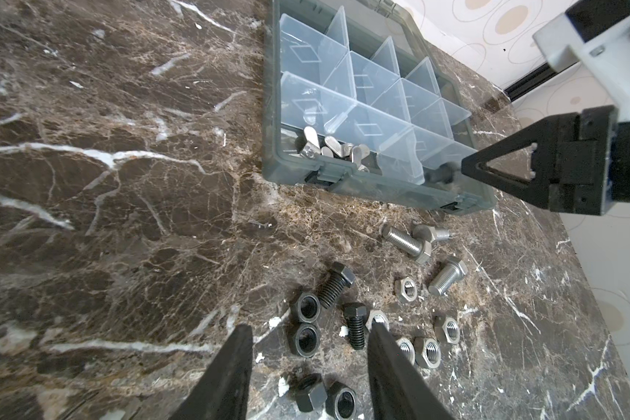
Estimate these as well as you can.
Left of the end effector or right of it, where's the black hex-head screw near (354, 310)?
=> right
Measured only along the gripper's pointing direction, how far away from the fingertips is the hex nut near (310, 394) (millimetres)?
=> 27 mm
In the gripper's frame, what is the left/right and up/down move toward the hex nut near (310, 394) (millimetres)?
=> right by 1 mm, down by 92 mm
What's the remaining forward stroke to the black hex-head screw near (354, 310) (millimetres)?
=> 79 mm
